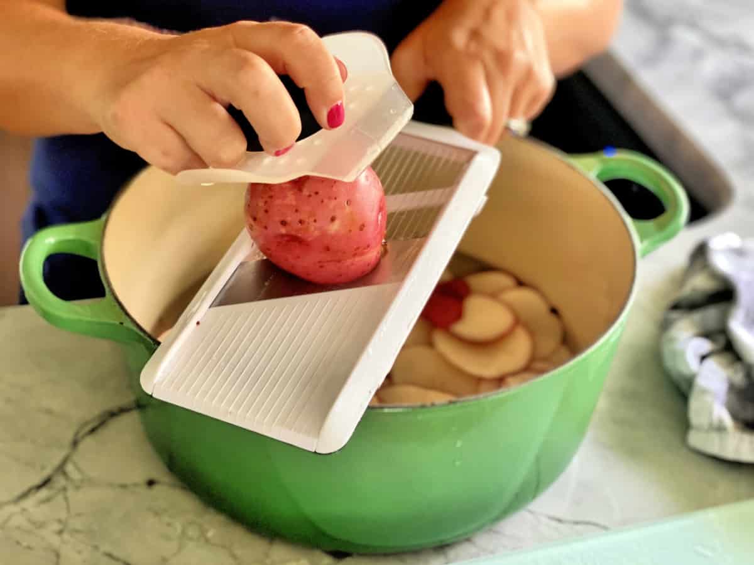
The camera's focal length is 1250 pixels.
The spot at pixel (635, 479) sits 0.735m from the camera.
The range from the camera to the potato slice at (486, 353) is 0.799m.
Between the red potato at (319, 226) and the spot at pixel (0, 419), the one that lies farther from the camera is the spot at pixel (0, 419).
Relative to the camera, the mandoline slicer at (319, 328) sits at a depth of 0.616m.
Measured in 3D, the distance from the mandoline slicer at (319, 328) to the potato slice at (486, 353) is 0.210m.
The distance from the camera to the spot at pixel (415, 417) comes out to 0.596m.
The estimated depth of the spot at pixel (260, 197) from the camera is 0.639m.
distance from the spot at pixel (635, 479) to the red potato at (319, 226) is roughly 0.252m
